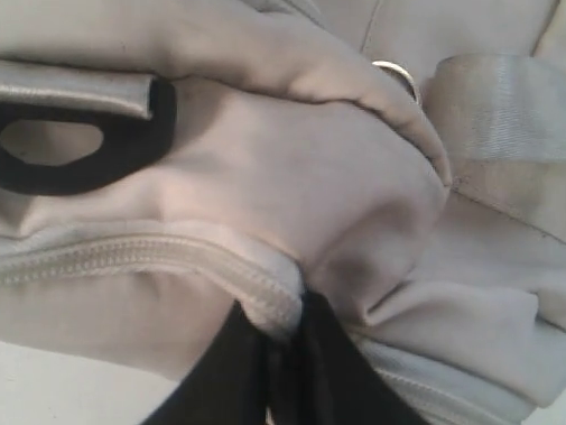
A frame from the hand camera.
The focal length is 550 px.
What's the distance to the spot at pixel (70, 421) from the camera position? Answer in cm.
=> 25.4 centimeters.
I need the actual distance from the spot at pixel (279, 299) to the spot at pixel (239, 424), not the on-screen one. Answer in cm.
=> 3.3 centimeters.
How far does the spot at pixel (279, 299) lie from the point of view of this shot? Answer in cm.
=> 10.4 centimeters.
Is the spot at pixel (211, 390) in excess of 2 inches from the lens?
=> Yes.
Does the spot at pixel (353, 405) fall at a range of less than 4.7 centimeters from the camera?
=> No.
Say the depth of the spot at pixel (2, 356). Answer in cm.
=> 24.9 centimeters.
